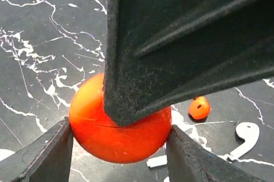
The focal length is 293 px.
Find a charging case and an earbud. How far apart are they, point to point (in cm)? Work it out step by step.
Charging case: at (120, 130), depth ≈ 13.1 cm
Earbud: at (199, 109), depth ≈ 23.1 cm
Gap across the image ≈ 6.1 cm
Depth gap = 23.1 − 13.1 = 10.0 cm
Straight-line distance = √(gap across the image² + depth gap²) = √(6.1² + 10.0²) = 11.7 cm
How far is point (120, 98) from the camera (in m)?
0.115
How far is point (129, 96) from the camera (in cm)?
11.3
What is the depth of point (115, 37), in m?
0.097
